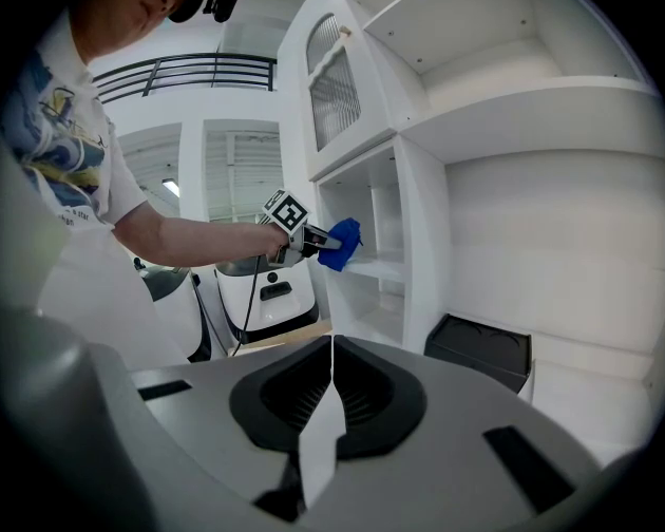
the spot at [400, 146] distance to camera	21.4cm.
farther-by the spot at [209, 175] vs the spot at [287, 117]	103.1cm.
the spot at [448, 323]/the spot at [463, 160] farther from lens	The spot at [448, 323].
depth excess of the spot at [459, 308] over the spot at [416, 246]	12.9cm.
